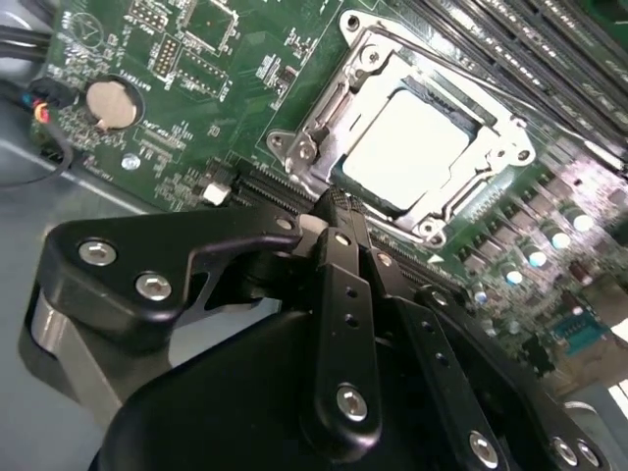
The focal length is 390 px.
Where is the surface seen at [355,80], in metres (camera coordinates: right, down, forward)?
(0.017, -0.060, 0.151)

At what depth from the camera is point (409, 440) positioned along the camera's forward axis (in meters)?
0.07

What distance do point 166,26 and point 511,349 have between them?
255 millimetres

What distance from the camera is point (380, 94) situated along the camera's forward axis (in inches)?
5.98

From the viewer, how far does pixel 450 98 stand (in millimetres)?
154

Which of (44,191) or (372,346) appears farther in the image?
(44,191)

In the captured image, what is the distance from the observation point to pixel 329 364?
0.07 m

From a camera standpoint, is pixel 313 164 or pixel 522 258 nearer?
pixel 313 164

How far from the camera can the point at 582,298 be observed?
0.21 meters

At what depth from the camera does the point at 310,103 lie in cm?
16.2

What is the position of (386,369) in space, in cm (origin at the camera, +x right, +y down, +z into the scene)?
(1.6, 2.9, 8.4)

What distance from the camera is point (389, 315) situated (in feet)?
0.33

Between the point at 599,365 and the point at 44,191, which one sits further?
the point at 599,365

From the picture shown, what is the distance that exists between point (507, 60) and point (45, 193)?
0.643 ft

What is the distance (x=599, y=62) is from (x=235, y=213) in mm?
151

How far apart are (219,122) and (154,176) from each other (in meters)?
0.04

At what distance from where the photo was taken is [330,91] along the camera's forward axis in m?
0.15

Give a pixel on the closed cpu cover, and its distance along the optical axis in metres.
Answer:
(496, 122), 0.163 metres
